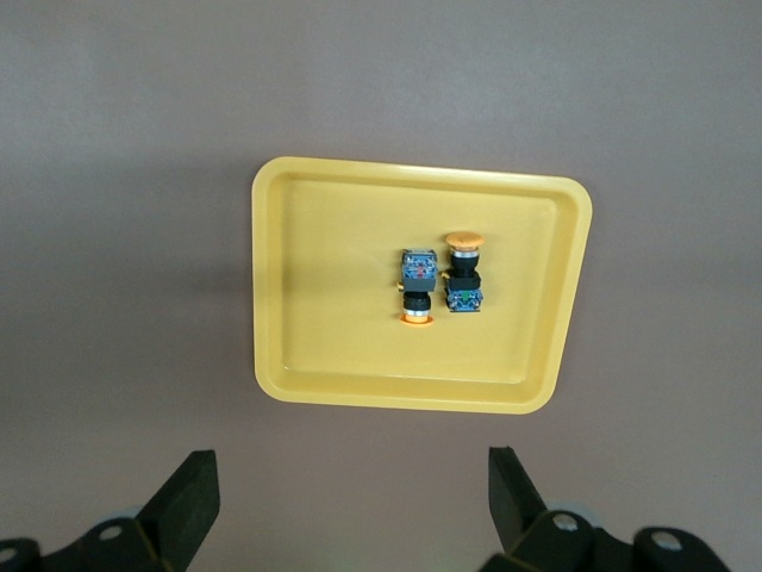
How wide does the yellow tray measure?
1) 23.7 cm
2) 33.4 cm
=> 2)
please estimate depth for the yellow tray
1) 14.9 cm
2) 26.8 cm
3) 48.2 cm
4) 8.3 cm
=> 3)
